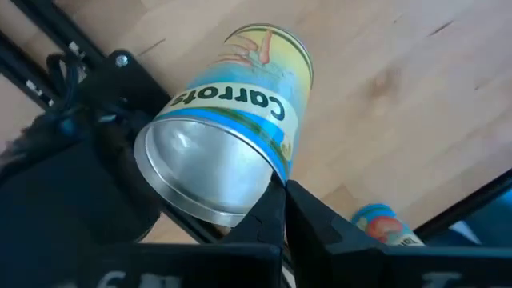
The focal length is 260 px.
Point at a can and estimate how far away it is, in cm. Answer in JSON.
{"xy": [218, 141], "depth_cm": 13.3}
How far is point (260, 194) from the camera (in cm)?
13.4
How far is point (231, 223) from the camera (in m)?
0.137
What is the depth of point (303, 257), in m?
0.075
